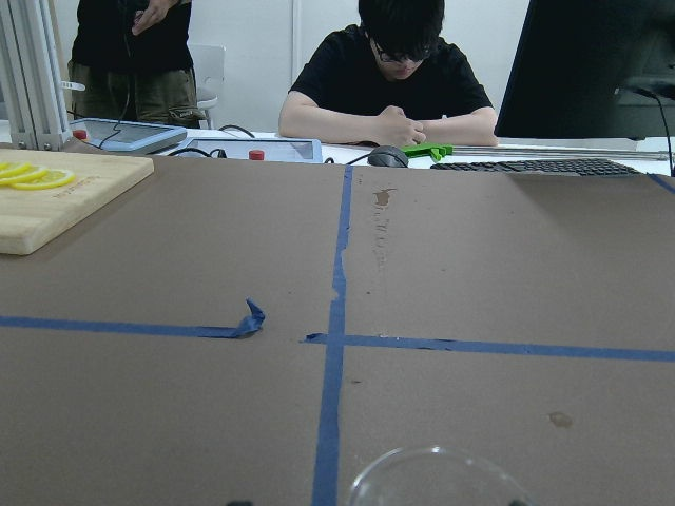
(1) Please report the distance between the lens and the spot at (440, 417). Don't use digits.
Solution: Twenty-four centimetres.
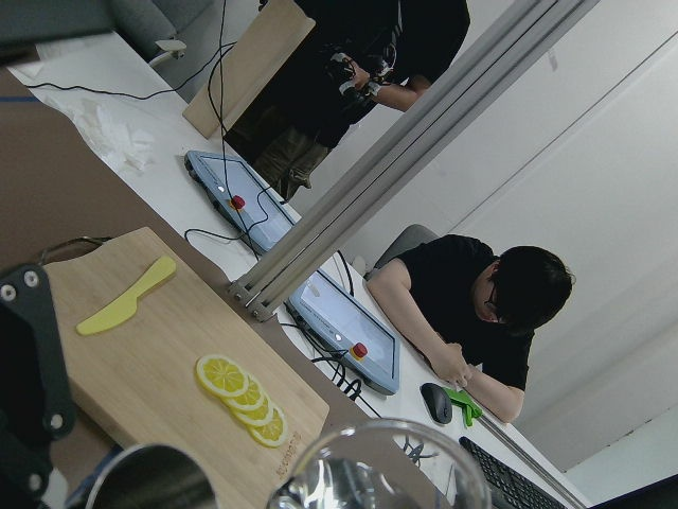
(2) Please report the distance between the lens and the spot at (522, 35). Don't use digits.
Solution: Fifty-two centimetres.
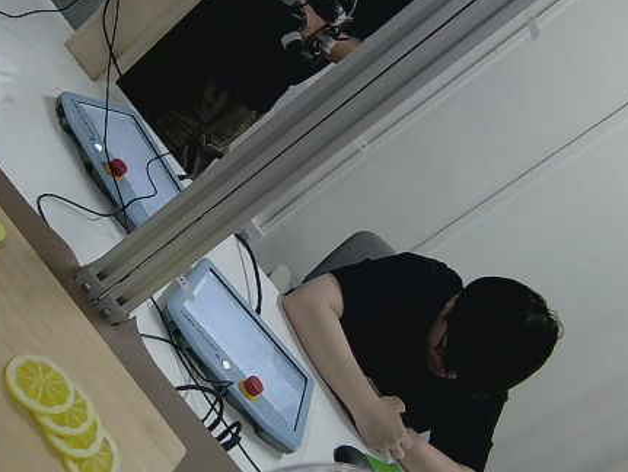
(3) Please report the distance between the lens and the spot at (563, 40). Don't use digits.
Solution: Two hundred thirty-three centimetres.
